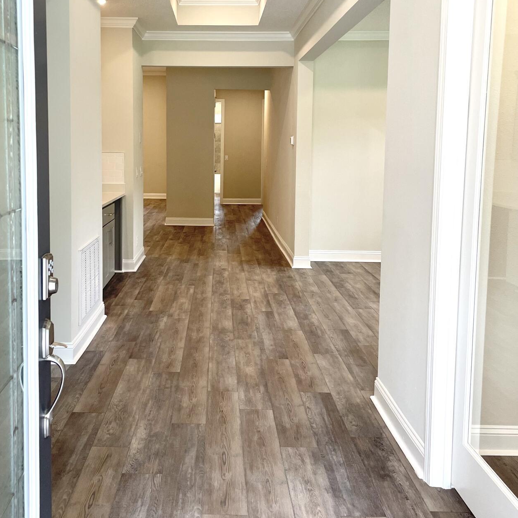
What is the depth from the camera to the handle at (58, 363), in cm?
163.9
